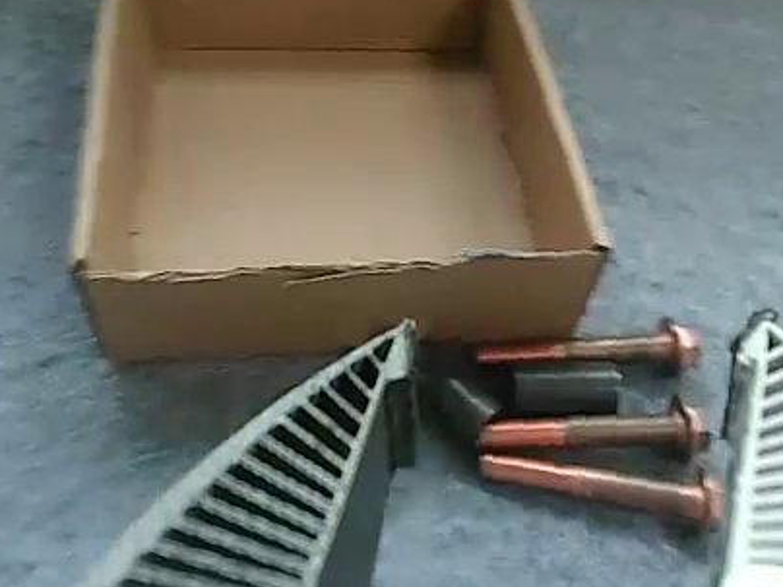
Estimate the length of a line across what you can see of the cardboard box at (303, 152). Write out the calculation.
True size ≈ 15.3 cm
Opposite edges: (82, 152), (580, 152)
Size in the image = 580 − 82 = 498 px
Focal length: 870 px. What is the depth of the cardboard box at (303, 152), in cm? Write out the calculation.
Distance = focal length × true size ÷ size in the image = 870 × 15.3 ÷ 498 = 26.7 cm
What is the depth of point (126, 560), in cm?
8.5
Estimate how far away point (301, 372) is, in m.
0.28
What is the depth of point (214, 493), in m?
0.10
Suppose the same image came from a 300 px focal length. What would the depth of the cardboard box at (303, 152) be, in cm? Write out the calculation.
Distance = focal length × true size ÷ size in the image = 300 × 15.3 ÷ 498 = 9.2 cm
